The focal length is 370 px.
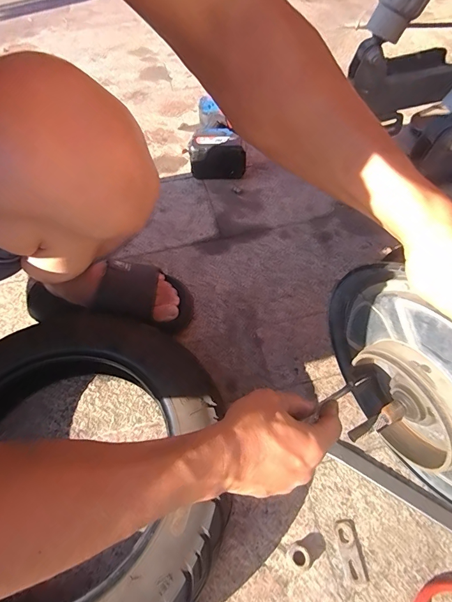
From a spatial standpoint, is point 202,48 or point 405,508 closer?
point 202,48

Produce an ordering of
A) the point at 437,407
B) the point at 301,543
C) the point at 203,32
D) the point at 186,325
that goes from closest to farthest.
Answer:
the point at 203,32
the point at 437,407
the point at 301,543
the point at 186,325

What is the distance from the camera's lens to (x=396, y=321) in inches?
13.19

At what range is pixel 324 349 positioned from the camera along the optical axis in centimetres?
53.2

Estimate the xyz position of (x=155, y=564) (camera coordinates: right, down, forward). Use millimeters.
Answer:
(-64, 238, 332)

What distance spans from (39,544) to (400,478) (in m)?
0.391

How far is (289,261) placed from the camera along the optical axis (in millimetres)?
634

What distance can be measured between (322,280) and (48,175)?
478 millimetres

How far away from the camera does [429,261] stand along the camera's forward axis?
25.8 centimetres

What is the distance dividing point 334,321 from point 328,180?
22.2 centimetres

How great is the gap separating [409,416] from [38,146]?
0.366m

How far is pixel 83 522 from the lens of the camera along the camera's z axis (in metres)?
0.206

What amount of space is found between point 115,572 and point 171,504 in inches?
6.55

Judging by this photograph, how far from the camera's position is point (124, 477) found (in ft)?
0.742

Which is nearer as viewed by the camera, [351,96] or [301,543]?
[351,96]

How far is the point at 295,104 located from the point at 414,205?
0.110m

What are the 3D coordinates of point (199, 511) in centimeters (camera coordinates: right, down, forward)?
(-2.5, 20.2, 35.3)

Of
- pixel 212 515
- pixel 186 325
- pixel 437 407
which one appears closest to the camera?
pixel 437 407

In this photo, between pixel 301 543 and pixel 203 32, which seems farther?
pixel 301 543

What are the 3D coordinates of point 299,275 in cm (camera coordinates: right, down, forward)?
(12.2, -4.3, 61.5)

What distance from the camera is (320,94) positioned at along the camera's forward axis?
259 mm

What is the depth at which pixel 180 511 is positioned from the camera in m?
0.351

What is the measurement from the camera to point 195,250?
0.657 metres
